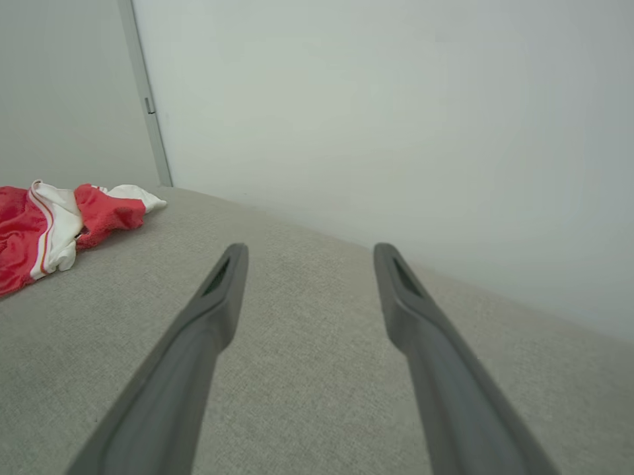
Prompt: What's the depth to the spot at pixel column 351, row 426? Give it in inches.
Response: About 8.6 inches.

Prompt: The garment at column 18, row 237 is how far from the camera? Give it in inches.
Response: It's roughly 14.6 inches from the lens.

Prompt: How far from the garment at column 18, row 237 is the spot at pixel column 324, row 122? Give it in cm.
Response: It's about 46.4 centimeters.

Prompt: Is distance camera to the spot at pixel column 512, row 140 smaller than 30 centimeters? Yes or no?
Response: no

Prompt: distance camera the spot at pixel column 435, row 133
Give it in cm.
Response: Estimated at 46.8 centimeters.

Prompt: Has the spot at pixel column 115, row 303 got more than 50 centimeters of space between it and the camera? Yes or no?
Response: no

